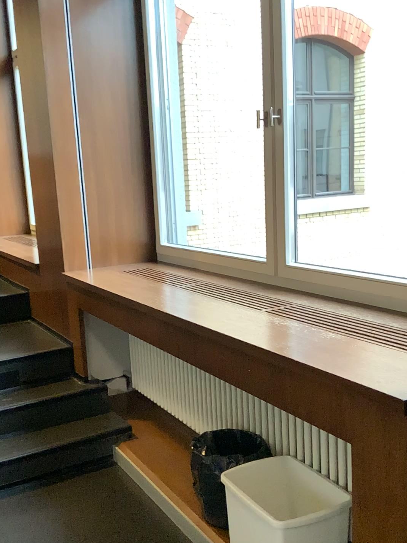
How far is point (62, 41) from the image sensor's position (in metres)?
3.54

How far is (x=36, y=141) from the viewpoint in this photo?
3673mm

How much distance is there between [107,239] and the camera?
3.85m

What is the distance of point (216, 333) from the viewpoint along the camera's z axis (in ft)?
7.02

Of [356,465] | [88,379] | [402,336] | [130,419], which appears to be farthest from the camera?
[88,379]

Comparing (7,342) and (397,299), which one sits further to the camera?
(7,342)

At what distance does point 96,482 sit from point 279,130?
75.9 inches

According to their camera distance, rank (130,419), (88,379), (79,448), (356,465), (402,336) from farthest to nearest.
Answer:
(88,379) → (130,419) → (79,448) → (402,336) → (356,465)

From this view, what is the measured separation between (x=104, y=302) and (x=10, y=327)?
1.62 meters

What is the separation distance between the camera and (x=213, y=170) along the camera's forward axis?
4.13m

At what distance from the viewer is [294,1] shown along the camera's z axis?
10.7 feet

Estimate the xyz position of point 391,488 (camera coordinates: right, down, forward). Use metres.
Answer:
(0.46, 0.53, 1.50)

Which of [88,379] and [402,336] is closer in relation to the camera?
[402,336]

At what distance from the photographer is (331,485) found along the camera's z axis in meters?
2.21

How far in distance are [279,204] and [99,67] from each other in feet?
5.23

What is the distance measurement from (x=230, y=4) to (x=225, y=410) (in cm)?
252

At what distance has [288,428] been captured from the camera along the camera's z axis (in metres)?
2.43

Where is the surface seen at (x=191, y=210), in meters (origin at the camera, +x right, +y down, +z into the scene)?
(-0.09, -0.42, 4.19)

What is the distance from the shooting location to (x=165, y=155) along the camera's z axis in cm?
391

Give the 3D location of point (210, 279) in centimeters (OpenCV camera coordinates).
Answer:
(4, 4, 317)

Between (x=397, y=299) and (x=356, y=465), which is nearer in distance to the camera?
(x=356, y=465)

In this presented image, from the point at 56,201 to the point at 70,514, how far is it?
186 cm

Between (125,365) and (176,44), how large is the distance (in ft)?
6.70
